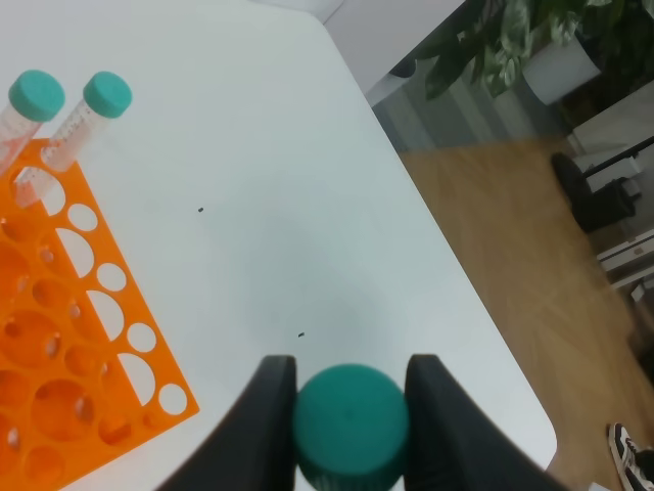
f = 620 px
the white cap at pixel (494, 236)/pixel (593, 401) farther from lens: No white cap visible.
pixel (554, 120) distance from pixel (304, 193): 4.10 m.
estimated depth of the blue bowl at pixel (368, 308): Not in frame.
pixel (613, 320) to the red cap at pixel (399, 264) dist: No red cap in view.
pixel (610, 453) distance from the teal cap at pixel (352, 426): 2.67 m.
